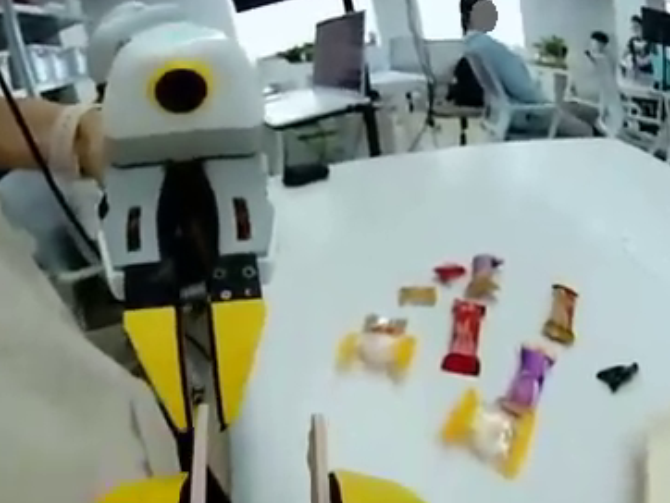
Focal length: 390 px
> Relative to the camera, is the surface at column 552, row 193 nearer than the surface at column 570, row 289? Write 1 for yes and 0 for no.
0
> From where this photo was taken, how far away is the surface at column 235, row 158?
about 187 mm
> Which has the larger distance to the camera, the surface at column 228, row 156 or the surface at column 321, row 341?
the surface at column 321, row 341
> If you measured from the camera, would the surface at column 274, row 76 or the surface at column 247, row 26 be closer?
the surface at column 274, row 76
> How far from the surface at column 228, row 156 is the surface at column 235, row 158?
about 4 mm
